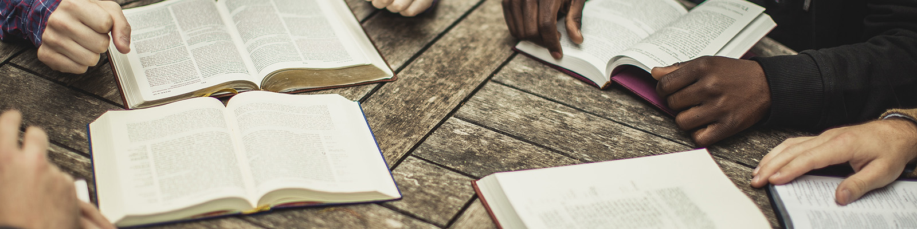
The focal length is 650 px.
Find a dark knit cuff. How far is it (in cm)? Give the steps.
Pixel: (793, 91)
Endpoints: (783, 56), (806, 128)
Size in pixels = sqrt((806 - 783)^2 + (128 - 56)^2) = 76 px
Real size: about 8.2 cm
Distance from the camera = focal length * real size / size in pixels = 650 * 8.2 / 76 = 70.1 cm
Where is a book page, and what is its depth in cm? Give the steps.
Pixel: (307, 143)
Endpoints: (227, 108), (388, 172)
Size in pixels = sqrt((388 - 227)^2 + (172 - 108)^2) = 173 px
Real size: about 16.4 cm
Distance from the camera = focal length * real size / size in pixels = 650 * 16.4 / 173 = 61.6 cm
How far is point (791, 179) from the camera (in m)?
0.64
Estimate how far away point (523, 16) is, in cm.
83.8
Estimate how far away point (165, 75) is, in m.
0.70
